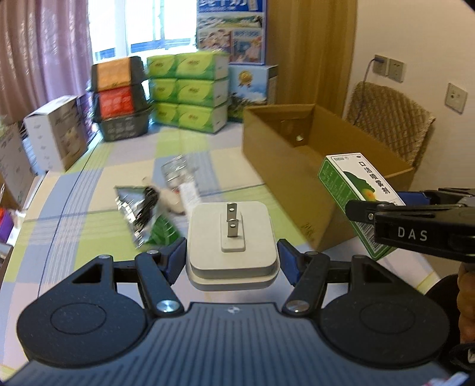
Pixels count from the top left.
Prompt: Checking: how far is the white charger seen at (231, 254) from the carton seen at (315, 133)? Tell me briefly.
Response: Roughly 54.0 centimeters in a straight line.

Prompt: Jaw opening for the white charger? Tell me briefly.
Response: Just about 5.4 centimeters.

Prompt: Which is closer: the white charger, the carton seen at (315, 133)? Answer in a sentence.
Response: The white charger is the nearer one.

